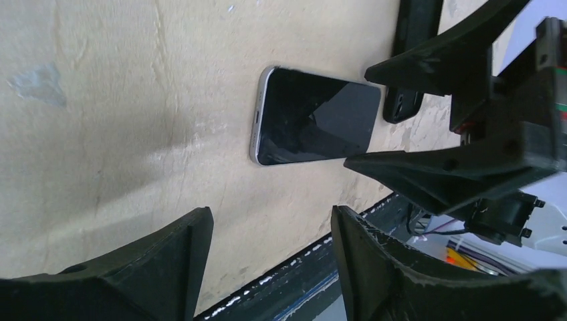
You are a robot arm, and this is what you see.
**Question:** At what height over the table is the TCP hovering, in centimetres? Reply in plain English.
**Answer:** The tips are 6.0 cm up.

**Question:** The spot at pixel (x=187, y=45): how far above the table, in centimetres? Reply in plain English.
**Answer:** It's 0.0 cm up.

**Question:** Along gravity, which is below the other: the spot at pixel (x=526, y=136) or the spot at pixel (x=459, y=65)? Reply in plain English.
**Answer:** The spot at pixel (x=459, y=65) is lower.

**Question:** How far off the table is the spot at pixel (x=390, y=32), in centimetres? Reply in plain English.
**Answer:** It's 0.0 cm up.

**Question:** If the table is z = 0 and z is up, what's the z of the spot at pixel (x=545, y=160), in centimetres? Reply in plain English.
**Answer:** It's 14.9 cm up.

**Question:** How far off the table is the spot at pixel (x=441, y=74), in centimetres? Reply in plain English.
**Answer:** Its height is 6.4 cm.

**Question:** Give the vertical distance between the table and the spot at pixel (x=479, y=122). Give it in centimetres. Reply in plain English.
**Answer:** Its height is 10.3 cm.

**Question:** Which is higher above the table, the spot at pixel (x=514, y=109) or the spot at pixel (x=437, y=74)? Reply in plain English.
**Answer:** The spot at pixel (x=514, y=109) is higher.

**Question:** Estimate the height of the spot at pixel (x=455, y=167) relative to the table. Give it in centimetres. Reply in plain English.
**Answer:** It's 11.2 cm up.

